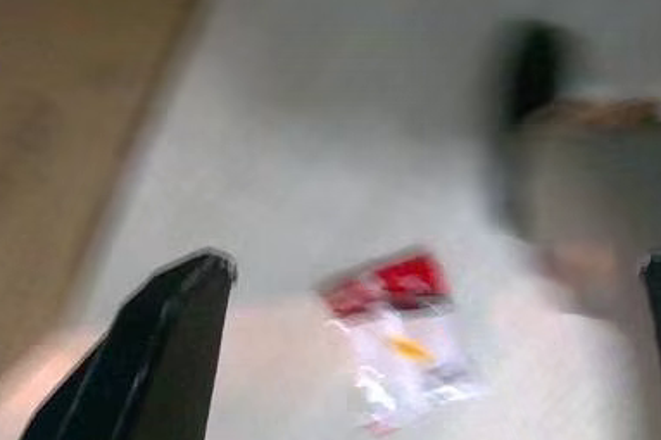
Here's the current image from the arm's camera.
[INFO] object width the small packet: 99 mm
